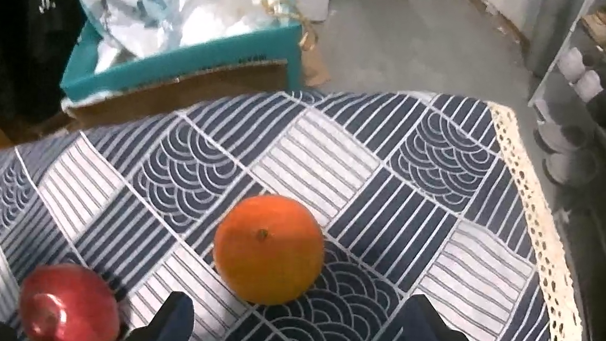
How wide do my fingers need to spread to hold the orange fruit at <269, 243> (cm)? Tell me briefly.
=> 6.2 centimetres, roughly.
Between the big dark red apple at <69, 310> and the orange fruit at <269, 243>, what's the distance (cm)? Tell me briefly.
=> Somewhere around 12.9 centimetres.
